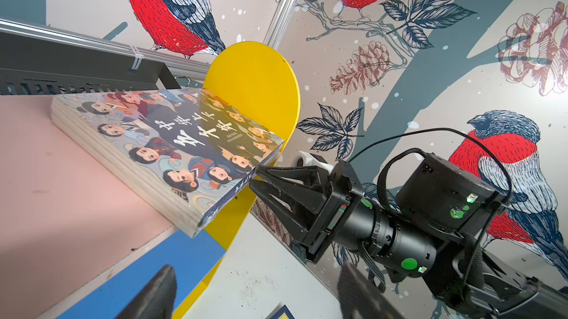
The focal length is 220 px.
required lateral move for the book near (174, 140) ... left
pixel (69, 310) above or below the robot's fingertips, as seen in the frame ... below
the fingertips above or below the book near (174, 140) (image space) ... below
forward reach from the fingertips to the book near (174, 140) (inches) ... 5.8
